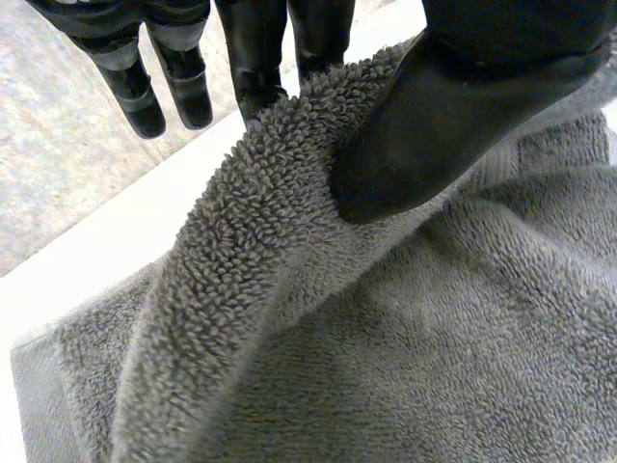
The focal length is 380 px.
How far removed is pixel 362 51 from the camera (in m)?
0.691

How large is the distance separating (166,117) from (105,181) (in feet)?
0.469

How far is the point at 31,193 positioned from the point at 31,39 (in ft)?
0.666

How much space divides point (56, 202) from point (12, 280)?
121 mm

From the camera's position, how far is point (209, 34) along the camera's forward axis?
63.8 centimetres

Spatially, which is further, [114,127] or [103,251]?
[114,127]

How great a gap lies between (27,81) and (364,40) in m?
0.566

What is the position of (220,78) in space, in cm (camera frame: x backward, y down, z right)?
(-66.9, -27.7, -15.8)

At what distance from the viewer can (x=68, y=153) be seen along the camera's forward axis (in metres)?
0.546

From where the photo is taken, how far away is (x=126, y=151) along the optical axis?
597 millimetres

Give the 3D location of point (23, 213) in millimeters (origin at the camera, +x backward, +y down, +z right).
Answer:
(-526, -30, -401)

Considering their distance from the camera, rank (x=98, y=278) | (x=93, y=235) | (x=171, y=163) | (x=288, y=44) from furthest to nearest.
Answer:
1. (x=288, y=44)
2. (x=171, y=163)
3. (x=93, y=235)
4. (x=98, y=278)

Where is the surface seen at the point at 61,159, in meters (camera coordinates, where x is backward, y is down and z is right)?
(-0.541, -0.108, -0.358)

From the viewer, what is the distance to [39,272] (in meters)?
0.495

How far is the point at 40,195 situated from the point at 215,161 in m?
0.253

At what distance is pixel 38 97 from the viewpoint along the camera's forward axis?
509 millimetres

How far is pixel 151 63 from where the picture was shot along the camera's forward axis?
589mm

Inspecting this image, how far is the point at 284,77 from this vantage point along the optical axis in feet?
2.431

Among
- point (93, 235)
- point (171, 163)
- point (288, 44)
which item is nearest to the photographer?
point (93, 235)

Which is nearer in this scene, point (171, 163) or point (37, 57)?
point (37, 57)

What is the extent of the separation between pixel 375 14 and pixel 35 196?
76.4cm

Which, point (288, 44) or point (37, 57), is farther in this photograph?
point (288, 44)

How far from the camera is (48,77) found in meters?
0.511
